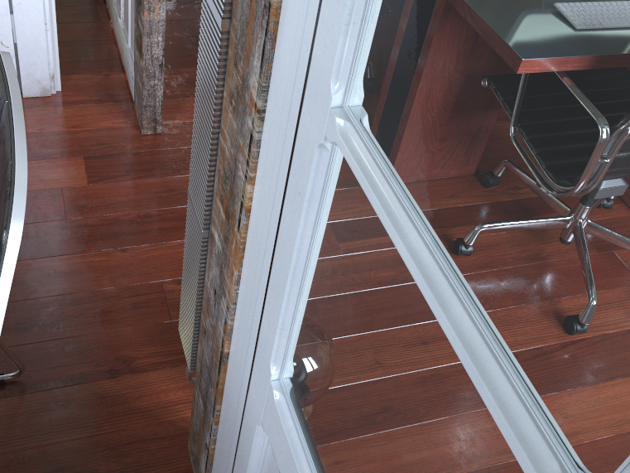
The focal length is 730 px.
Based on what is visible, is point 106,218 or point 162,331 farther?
point 106,218

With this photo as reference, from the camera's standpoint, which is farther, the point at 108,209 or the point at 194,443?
the point at 108,209

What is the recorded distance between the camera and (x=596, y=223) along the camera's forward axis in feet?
1.33

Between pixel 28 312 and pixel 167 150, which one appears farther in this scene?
pixel 167 150

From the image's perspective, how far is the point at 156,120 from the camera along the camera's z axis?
2452 mm

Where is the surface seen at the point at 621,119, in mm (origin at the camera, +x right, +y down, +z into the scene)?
(156, -60, 378)

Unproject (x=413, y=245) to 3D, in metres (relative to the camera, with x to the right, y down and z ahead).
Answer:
(0.08, 0.01, 0.59)

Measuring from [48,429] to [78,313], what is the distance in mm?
336

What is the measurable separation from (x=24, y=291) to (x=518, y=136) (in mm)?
1742

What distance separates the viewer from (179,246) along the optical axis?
7.03 ft

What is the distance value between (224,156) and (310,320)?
321 millimetres

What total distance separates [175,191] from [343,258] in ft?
5.38

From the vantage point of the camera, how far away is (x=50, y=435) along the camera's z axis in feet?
5.46

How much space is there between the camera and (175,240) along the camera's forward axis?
2.16 m

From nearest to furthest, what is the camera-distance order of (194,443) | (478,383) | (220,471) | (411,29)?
(478,383), (411,29), (220,471), (194,443)

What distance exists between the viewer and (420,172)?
0.58 m

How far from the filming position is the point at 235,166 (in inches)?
39.9

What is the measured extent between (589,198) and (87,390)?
1.57 m

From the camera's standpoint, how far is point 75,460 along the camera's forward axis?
5.37 feet

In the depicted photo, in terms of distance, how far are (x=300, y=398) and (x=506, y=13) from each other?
61 centimetres

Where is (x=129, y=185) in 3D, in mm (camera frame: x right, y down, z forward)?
(-587, -162, 2289)

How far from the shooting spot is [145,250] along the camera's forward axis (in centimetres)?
211

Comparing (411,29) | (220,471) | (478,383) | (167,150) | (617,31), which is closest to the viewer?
(617,31)
